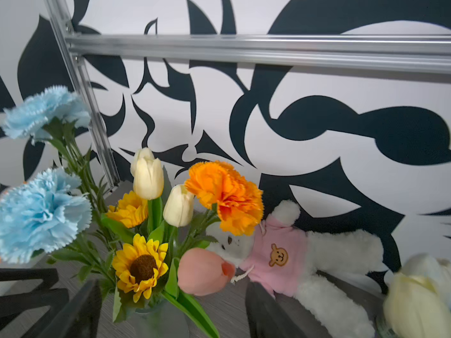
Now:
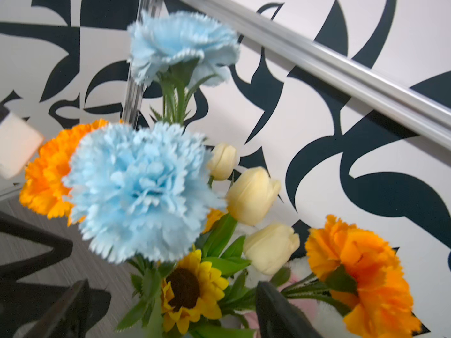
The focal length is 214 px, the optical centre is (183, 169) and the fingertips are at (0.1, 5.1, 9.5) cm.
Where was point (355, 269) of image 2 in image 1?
[215, 191]
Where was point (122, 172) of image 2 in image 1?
[10, 214]
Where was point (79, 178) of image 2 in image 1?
out of view
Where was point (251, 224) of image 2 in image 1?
[157, 197]
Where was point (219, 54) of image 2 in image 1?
[69, 108]
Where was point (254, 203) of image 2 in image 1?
[144, 183]
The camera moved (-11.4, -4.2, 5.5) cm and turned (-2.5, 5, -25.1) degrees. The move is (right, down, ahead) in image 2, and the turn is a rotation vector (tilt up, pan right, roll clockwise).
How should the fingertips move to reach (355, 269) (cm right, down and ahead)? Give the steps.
Match in image 1: (215, 191)
Lens distortion: small
Corrected for the turn = (215, 191) rotated by (2.5, -5, 25.1) degrees = (186, 189)
Parallax in x = 186 - 355 = -169 px
Pixels from centre = 186 - 183 = 3 px
Depth = (focal length * move right - pixels from centre * move ahead) / parallax = (214 * (-11.4) - 3 * 5.5) / (-169) = (-2439.6 - 16.5) / (-169) = -2456.1 / (-169) = 14.5 cm
Right of the camera: about 11.7 cm
Down from the camera: about 6.4 cm
Offset = (right, down, depth) - fingertips = (11.7, 6.4, 14.5) - (0.1, 5.1, 9.5) = (11.6, 1.3, 5.0) cm
Between the fingers? no
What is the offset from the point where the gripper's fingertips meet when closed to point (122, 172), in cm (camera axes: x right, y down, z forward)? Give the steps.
Match in image 1: (10, 214)
Lens distortion: small
Corrected for the turn = (10, 214) rotated by (2.5, -5, 25.1) degrees = (-24, 120)
Parallax in x = -24 - 122 = -146 px
Pixels from centre = -24 - 183 = -207 px
Depth = (focal length * move right - pixels from centre * move ahead) / parallax = (214 * (-11.4) - (-207) * 5.5) / (-146) = (-2439.6 - (-1138.5)) / (-146) = -1301.1 / (-146) = 8.9 cm
Right of the camera = (x - centre x) * depth / focal length = (122 - 183) * 8.9 / 214 = -2.5 cm
Down from the camera = (y - centre y) * depth / focal length = (172 - 169) * 8.9 / 214 = 0.1 cm
Offset = (right, down, depth) - fingertips = (-2.5, 0.1, 8.9) - (0.1, 5.1, 9.5) = (-2.6, -5.0, -0.6) cm
Between the fingers? no
